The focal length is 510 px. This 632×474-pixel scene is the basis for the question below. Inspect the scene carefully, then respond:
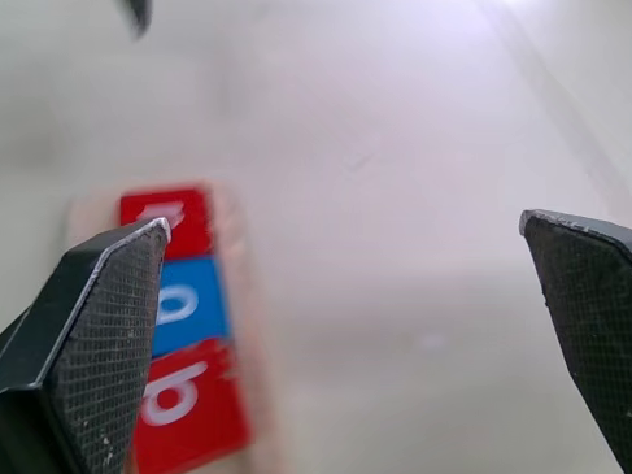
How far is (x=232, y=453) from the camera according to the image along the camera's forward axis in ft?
0.450

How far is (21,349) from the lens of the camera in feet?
0.194

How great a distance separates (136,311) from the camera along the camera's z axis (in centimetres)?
8.1

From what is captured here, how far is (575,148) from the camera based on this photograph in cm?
23.2

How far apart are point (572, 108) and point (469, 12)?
0.287ft

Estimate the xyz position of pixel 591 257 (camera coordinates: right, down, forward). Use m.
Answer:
(0.043, 0.003, 0.081)

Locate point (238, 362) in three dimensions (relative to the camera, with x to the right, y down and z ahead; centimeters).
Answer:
(-2.2, 3.6, 14.7)

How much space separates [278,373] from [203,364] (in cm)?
2.5

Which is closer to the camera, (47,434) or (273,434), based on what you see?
(47,434)

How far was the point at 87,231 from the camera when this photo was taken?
0.564 ft

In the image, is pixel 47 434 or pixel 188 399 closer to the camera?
pixel 47 434

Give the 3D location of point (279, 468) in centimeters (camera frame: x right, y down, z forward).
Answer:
(-1.0, 6.2, 13.9)

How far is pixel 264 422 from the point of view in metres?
0.143

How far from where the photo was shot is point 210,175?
0.198 meters

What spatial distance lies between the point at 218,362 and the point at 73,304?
0.276ft

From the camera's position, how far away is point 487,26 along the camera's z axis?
28.5 centimetres

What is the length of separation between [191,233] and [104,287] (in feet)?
0.332

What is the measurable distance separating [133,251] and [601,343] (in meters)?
0.074

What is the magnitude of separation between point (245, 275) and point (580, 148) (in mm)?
164

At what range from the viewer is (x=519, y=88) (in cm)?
25.5
